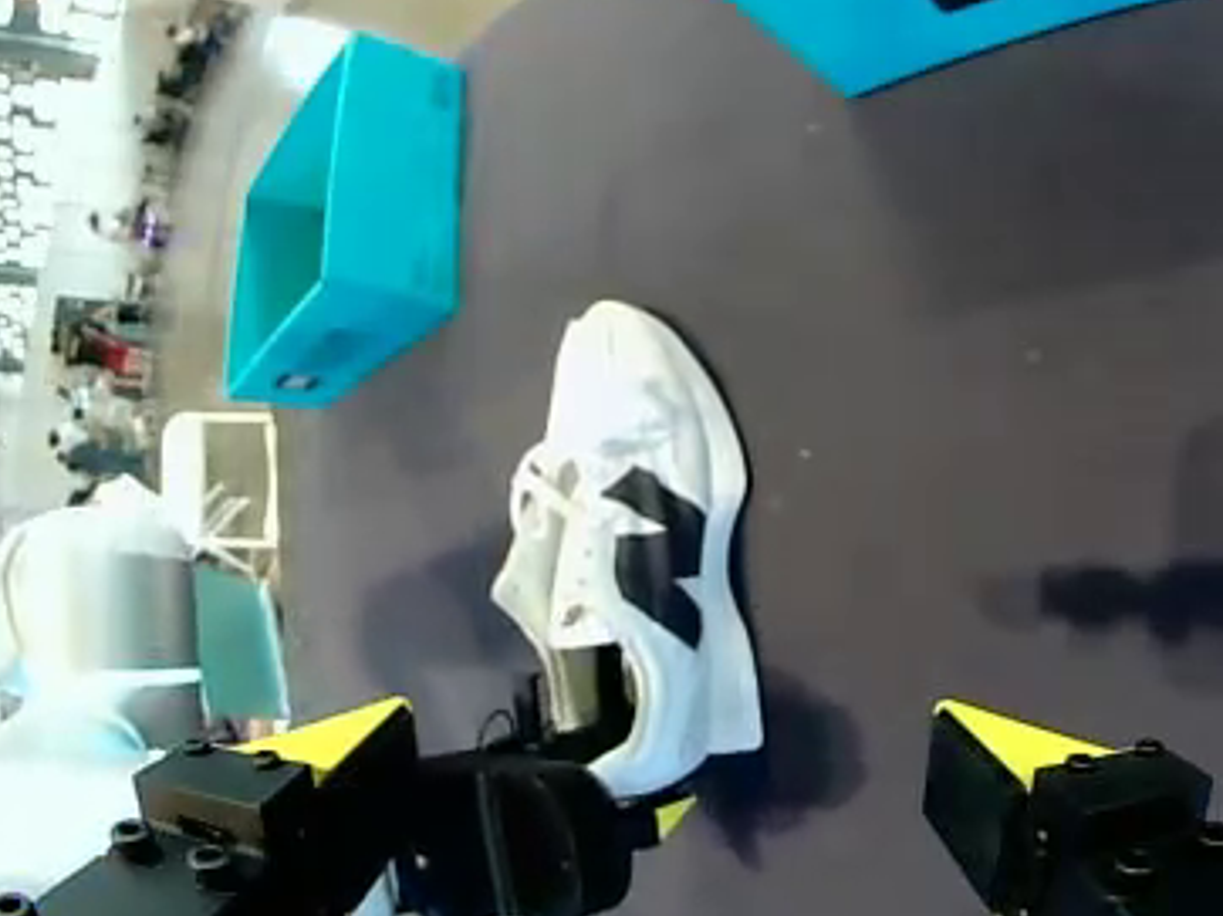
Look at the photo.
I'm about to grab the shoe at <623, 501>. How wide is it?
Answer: Around 12.4 cm across.
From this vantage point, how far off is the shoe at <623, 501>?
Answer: Around 36.4 cm.
